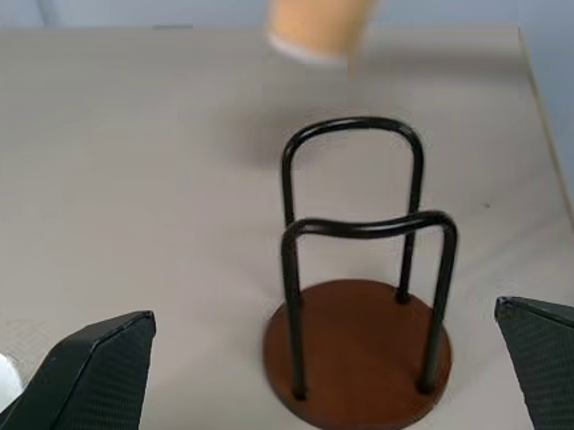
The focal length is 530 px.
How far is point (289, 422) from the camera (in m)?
0.254
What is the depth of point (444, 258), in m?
0.192
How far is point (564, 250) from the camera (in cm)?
32.1
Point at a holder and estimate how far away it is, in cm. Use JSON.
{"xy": [356, 349], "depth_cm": 26.4}
